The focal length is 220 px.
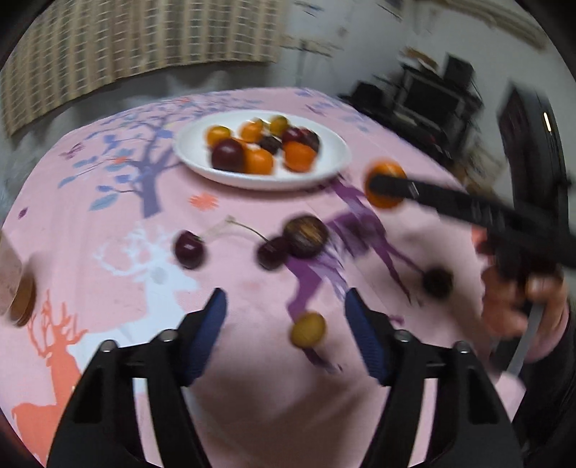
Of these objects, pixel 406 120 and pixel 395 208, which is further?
pixel 406 120

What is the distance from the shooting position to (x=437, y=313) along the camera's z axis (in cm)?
16.7

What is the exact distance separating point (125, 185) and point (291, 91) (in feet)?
1.998

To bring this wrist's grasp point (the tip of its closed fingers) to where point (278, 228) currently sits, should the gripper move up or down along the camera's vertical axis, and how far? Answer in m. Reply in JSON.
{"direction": "up", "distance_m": 0.043}

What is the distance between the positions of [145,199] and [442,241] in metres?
0.368

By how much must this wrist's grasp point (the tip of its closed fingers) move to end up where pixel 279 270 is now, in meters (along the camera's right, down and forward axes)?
(-0.005, -0.007, 0.052)

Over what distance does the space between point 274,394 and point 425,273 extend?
0.176 metres

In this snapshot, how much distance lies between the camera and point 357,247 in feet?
0.699

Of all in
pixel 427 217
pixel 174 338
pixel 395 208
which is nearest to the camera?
pixel 174 338

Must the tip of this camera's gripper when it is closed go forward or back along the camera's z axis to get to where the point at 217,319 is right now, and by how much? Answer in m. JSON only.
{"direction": "back", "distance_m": 0.034}

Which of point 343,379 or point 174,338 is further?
point 343,379

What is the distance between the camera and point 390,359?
62 millimetres

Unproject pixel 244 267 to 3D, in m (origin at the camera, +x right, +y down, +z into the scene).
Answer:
(-0.033, 0.025, 0.180)

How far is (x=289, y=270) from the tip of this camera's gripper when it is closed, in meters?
0.054

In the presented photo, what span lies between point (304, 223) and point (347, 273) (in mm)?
59

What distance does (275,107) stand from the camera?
19.52 inches

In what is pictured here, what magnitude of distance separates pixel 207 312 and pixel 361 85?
137.0 cm

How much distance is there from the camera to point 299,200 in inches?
9.69

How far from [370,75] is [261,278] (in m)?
1.597

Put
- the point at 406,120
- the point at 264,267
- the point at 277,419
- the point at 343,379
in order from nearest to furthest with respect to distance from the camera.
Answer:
the point at 277,419 → the point at 343,379 → the point at 264,267 → the point at 406,120

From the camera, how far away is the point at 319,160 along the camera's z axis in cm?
31.4

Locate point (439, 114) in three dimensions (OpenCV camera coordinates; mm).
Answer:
(980, -777, 993)

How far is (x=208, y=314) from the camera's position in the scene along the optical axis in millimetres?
86

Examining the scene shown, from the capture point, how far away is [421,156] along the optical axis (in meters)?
0.409

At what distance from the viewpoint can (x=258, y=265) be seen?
0.183m

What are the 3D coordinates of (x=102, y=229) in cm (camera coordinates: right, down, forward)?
(-19.4, -0.8, 17.7)
